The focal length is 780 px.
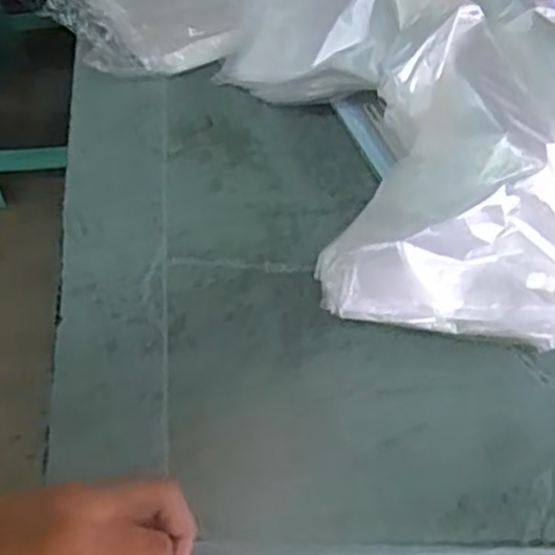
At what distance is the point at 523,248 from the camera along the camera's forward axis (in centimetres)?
38.2

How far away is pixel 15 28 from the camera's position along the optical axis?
1.682 metres

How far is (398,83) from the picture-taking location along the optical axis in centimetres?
40.0

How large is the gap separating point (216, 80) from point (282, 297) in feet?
0.606

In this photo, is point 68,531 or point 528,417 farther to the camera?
point 528,417

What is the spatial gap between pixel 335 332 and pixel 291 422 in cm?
6.1

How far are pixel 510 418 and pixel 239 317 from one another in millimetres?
165

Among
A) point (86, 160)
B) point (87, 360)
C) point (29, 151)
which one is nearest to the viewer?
point (87, 360)

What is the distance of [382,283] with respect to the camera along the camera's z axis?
0.364m

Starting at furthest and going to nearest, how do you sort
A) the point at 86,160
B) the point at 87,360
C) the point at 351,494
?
1. the point at 86,160
2. the point at 87,360
3. the point at 351,494

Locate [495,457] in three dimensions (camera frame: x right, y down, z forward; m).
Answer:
(0.117, 0.095, 0.426)

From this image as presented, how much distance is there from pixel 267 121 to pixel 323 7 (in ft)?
0.303

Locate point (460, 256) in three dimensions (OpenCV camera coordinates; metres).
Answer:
(0.088, -0.011, 0.374)

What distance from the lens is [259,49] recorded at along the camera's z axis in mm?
547

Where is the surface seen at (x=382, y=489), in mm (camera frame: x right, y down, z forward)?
(55, 108, 415)

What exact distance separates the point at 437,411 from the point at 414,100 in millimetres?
171

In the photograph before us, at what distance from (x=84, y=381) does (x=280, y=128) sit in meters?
0.219

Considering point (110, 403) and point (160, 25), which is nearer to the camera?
point (110, 403)

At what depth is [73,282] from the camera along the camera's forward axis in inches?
19.08

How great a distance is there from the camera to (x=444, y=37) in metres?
0.398

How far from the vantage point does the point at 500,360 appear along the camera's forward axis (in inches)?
17.63

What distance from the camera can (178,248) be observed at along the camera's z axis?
1.611 feet
